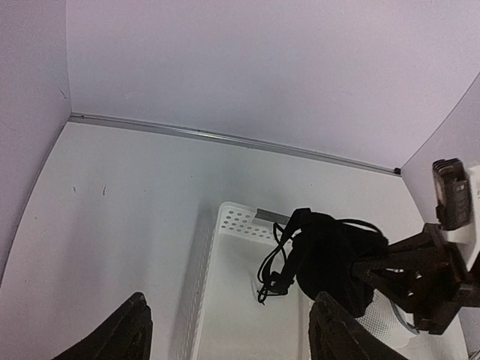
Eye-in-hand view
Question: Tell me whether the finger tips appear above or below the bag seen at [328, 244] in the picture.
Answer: below

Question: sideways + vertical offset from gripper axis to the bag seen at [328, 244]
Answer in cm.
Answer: right 9.3 cm and down 7.1 cm

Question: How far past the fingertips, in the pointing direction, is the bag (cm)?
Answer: 11.8 cm

